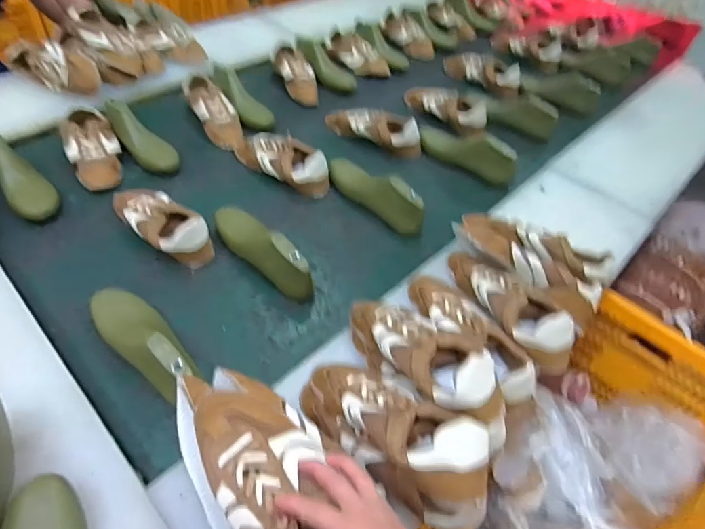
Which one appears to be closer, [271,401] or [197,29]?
[271,401]

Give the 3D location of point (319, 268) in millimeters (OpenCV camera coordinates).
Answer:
(-63, 7, 820)

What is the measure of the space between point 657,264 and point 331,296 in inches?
31.78

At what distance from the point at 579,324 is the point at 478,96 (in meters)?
0.881

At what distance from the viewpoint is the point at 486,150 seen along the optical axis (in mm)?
1009

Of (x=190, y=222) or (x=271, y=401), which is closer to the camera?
(x=271, y=401)

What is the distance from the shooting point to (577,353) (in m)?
1.081

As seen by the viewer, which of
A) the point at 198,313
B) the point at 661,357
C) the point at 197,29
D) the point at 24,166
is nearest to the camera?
the point at 198,313

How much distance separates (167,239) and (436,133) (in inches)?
26.35

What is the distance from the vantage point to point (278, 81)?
4.181 feet

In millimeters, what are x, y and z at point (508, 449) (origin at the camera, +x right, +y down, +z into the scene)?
(258, 309, 754)

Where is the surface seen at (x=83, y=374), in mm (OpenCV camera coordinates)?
(-398, 163, 621)

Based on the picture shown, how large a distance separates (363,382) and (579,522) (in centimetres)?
44.8

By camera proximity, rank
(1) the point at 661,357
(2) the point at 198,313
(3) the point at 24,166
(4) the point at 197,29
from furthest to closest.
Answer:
(4) the point at 197,29, (1) the point at 661,357, (3) the point at 24,166, (2) the point at 198,313

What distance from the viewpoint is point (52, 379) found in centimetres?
56.6

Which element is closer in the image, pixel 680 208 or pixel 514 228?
pixel 514 228

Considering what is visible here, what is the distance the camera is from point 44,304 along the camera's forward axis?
2.205 feet

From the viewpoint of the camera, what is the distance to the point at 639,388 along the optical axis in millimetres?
1005

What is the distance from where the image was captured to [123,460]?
516 millimetres

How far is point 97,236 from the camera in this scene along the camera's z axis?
2.625 ft

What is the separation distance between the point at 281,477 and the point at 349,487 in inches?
2.80

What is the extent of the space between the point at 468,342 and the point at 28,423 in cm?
55.9

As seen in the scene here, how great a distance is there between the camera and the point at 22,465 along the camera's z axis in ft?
1.609
